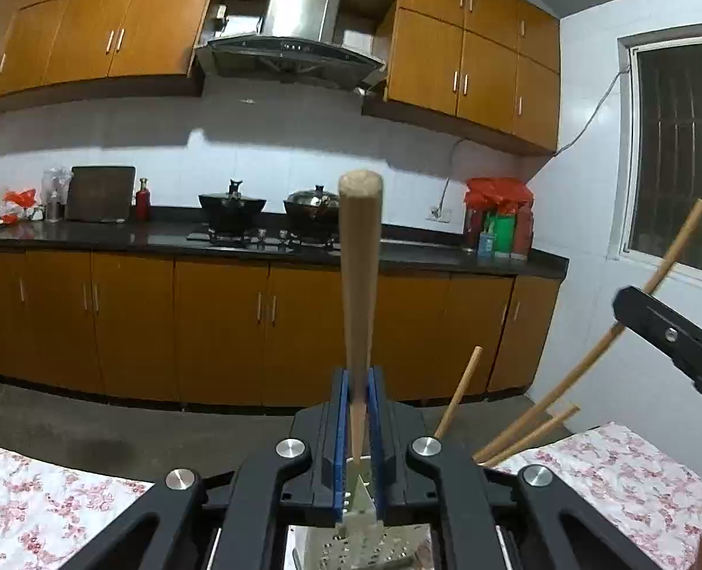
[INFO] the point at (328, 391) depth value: 1.59 meters
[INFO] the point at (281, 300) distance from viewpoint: 1.41 meters
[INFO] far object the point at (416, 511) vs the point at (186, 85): the point at (186, 85)
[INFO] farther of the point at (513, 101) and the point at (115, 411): the point at (513, 101)
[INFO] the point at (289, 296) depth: 1.41 meters
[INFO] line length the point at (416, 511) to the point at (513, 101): 2.10 meters
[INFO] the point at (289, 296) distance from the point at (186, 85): 1.14 meters
